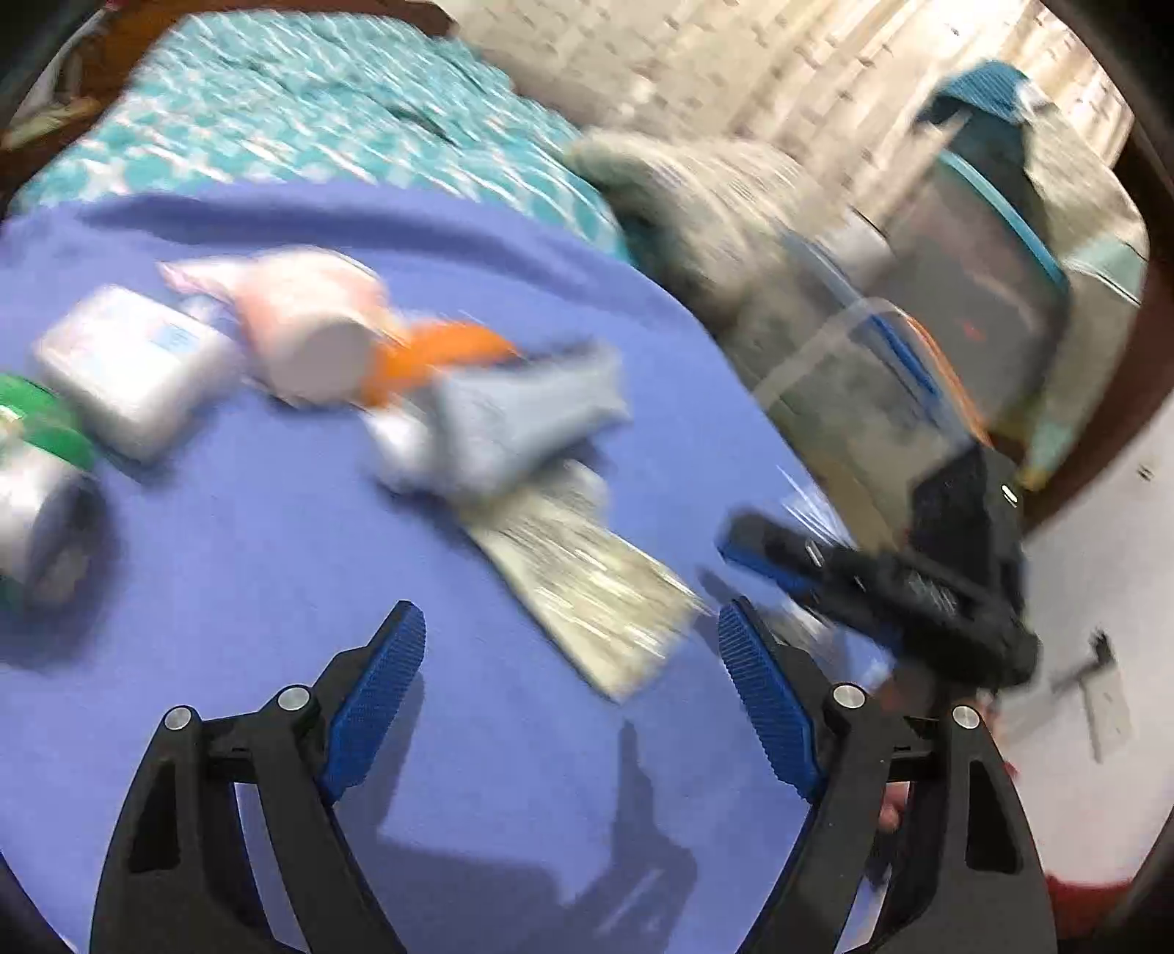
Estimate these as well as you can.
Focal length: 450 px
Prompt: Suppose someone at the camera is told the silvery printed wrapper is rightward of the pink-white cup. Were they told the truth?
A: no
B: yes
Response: B: yes

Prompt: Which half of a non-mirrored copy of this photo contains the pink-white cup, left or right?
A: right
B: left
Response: B: left

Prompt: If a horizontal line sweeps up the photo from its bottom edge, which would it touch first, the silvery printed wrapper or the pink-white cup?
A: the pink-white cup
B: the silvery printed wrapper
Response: B: the silvery printed wrapper

